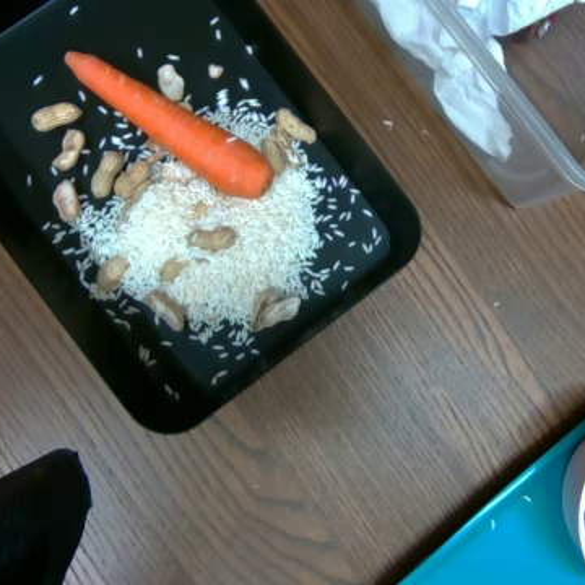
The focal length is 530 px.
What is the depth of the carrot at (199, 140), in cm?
30.3
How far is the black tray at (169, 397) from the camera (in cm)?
29.4
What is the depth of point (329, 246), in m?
0.32
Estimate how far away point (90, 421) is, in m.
0.31
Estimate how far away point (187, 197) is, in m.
0.31
